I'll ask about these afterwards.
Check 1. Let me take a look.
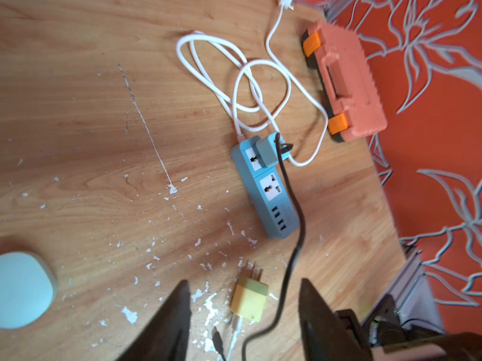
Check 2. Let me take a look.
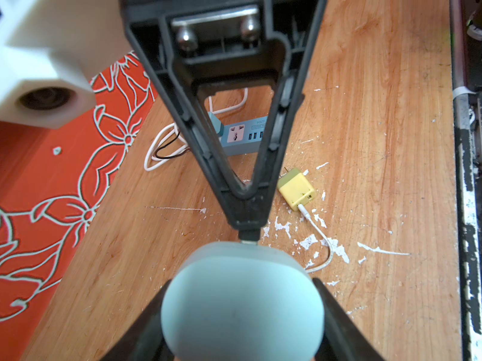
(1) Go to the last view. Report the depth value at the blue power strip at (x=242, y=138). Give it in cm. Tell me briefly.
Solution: Around 37 centimeters.
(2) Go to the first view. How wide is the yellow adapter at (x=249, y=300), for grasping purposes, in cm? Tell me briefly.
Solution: About 5 centimeters.
